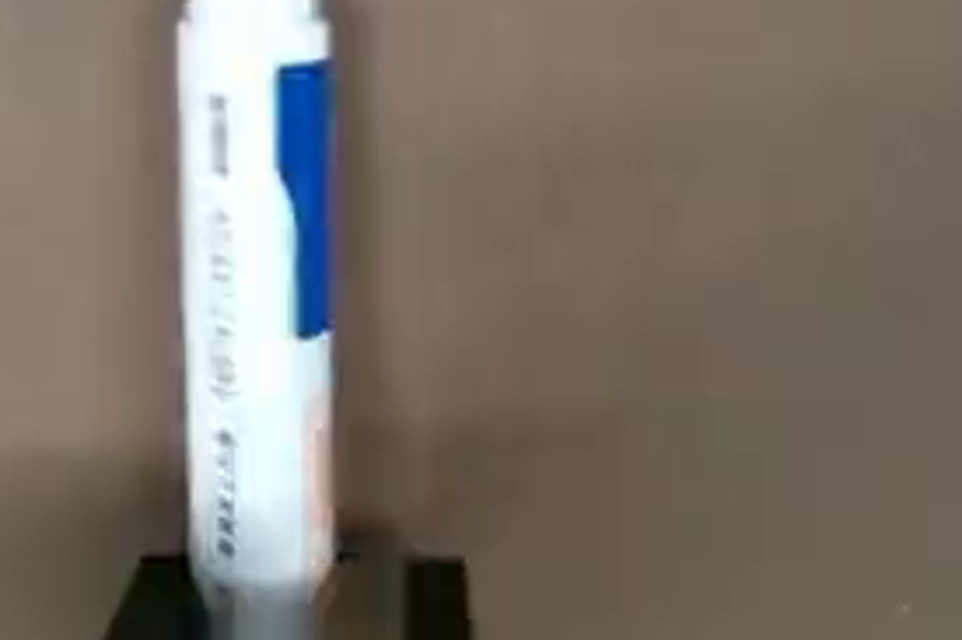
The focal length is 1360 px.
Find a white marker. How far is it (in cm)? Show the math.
Location: (257, 351)
Endpoints: (183, 369), (330, 368)
Size in pixels = sqrt((330 - 183)^2 + (369 - 368)^2) = 147 px
Physical size: about 1.5 cm
Depth = focal length * physical size / size in pixels = 1360 * 1.5 / 147 = 13.9 cm
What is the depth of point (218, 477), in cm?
13.8
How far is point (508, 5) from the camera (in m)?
0.143
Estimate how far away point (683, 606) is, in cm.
16.5
